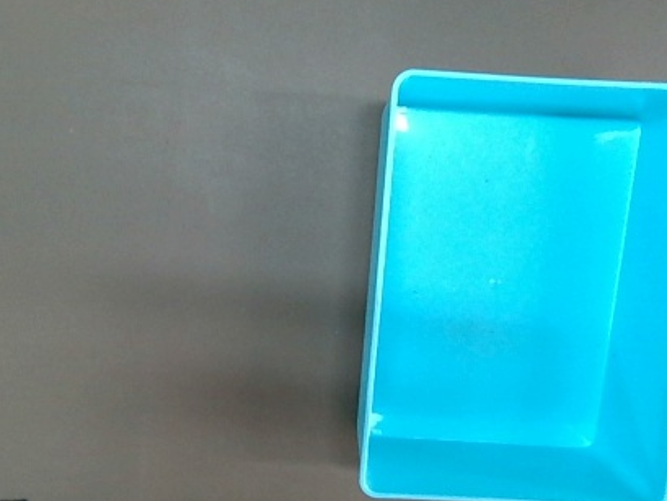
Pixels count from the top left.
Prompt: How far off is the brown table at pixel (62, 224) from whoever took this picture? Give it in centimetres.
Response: About 54.1 centimeters

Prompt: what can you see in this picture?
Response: an empty bright blue rectangular container sits on the right side of a plain greyish-brown surface.

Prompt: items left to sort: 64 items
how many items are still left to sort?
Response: 64 items

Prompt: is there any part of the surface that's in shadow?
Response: yes, there are darker shadowy patches on it.

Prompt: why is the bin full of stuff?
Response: it isn't, it's empty

